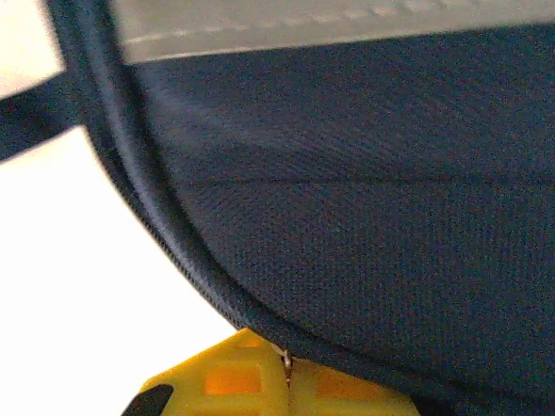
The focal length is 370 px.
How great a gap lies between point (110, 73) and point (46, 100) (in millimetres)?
83

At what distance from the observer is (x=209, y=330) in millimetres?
209

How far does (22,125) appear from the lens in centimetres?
18.1

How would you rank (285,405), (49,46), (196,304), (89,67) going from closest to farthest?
(285,405) → (89,67) → (49,46) → (196,304)

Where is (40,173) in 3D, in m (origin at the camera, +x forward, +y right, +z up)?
(0.193, -0.123, 0.018)

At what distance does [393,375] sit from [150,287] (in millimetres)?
168

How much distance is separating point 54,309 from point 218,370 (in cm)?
19.8

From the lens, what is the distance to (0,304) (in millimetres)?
228

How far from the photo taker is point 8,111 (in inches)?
7.02

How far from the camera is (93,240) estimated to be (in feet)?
0.661

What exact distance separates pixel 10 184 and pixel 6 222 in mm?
24

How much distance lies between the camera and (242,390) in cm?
7.3

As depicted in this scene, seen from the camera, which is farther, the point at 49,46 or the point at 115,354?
the point at 115,354

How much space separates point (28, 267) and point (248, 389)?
7.82 inches

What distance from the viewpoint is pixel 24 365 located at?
0.800 feet

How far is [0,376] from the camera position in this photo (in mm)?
251

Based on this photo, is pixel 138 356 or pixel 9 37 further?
pixel 138 356

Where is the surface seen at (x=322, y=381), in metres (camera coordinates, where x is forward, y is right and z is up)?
(0.070, 0.009, -0.033)

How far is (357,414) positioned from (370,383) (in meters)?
0.011

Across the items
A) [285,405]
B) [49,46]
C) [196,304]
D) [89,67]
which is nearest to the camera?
[285,405]

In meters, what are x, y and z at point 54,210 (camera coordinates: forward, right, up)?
(0.199, -0.119, -0.001)

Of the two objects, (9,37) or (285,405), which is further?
(9,37)

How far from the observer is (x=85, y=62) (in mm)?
119
